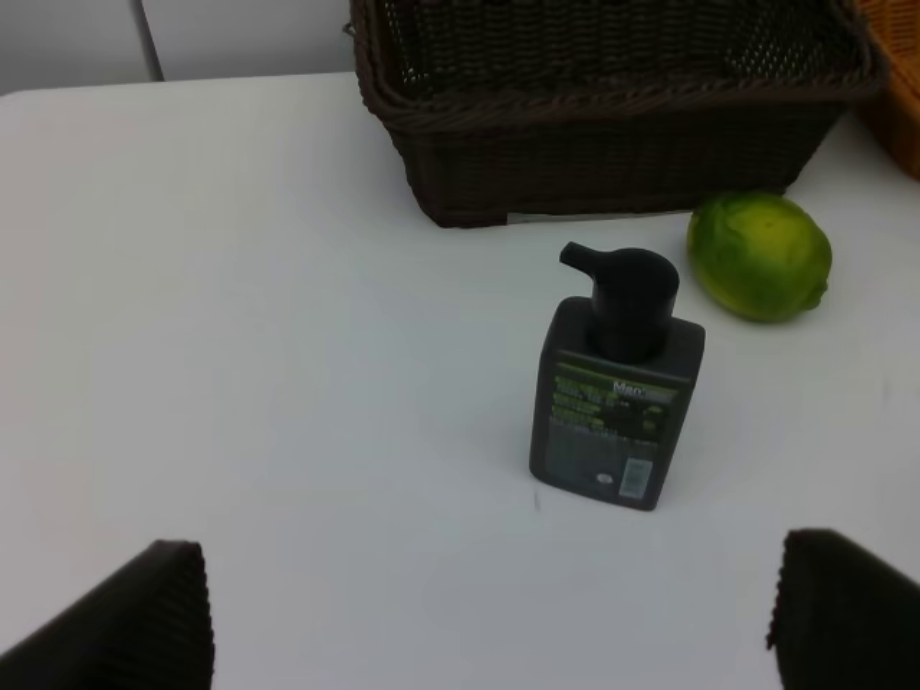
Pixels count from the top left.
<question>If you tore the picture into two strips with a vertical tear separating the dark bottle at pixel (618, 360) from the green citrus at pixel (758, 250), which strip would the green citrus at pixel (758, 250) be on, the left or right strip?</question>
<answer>right</answer>
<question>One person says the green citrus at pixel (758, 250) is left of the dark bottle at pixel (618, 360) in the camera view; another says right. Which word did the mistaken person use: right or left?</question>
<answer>left</answer>
